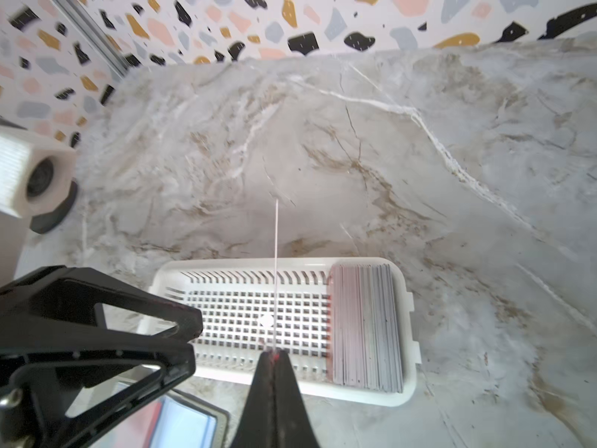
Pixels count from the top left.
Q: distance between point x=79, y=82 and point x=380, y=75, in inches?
About 27.6 in, straight-line.

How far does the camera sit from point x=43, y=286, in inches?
The camera is 4.5 in from point x=43, y=286.

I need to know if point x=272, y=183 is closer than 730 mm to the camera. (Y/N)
Y

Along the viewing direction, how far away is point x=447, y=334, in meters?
Estimated at 0.237 m.

